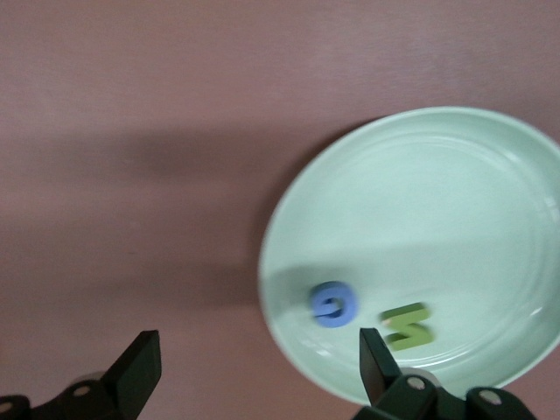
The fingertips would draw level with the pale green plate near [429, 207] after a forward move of 5.3 centimeters.
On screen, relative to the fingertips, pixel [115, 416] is lower.
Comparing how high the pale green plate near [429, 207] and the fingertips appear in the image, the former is higher.
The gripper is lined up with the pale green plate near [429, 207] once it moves 10.3 centimeters right and 5.6 centimeters up.
